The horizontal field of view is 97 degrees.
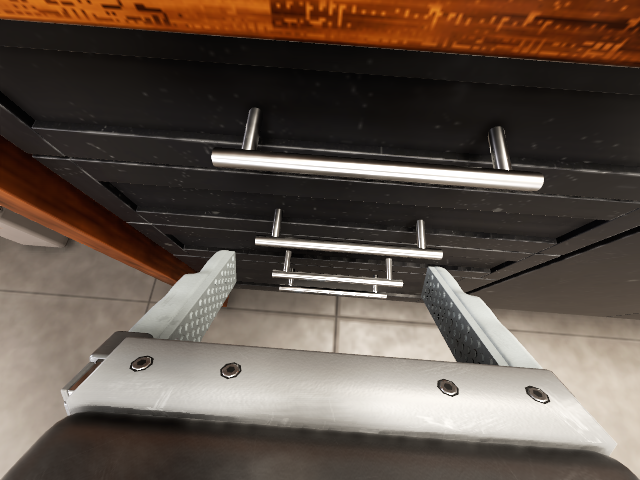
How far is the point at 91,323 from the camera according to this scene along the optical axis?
88.3 cm

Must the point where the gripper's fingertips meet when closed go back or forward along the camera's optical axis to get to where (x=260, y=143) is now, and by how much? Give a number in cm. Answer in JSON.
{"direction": "forward", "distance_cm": 6.0}

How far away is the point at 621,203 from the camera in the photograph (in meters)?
0.260

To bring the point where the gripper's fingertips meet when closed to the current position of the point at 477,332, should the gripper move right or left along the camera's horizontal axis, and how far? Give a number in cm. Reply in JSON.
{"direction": "right", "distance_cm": 5.3}

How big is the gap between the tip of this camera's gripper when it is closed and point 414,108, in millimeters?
123

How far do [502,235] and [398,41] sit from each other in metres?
0.327

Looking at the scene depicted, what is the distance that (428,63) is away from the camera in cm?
15.1

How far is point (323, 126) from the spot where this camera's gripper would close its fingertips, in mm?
112

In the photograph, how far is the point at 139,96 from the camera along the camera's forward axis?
196 mm

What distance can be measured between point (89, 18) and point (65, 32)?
0.072 m

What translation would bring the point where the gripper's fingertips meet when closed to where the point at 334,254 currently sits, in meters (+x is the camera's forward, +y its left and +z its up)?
(0.315, -0.019, -0.005)

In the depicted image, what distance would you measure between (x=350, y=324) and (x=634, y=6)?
882mm

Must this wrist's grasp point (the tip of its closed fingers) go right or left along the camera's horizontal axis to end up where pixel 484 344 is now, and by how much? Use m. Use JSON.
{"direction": "right", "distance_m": 0.053}

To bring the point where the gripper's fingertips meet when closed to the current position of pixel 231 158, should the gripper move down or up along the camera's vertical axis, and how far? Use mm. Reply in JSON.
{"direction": "up", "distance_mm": 68}

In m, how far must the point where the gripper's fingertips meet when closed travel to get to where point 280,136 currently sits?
0.122

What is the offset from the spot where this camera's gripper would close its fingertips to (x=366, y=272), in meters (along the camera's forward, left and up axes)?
(0.375, -0.082, -0.042)

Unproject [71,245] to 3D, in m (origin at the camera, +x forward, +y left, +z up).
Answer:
(0.973, 0.846, -0.019)

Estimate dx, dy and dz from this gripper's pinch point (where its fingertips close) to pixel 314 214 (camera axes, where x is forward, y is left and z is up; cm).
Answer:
(18.1, 1.2, 5.0)

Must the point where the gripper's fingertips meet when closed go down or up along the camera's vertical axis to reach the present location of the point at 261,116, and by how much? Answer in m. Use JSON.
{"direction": "up", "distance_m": 0.100}

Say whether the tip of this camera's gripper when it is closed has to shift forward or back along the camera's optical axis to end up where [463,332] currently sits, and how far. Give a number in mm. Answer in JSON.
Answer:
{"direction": "back", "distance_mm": 47}
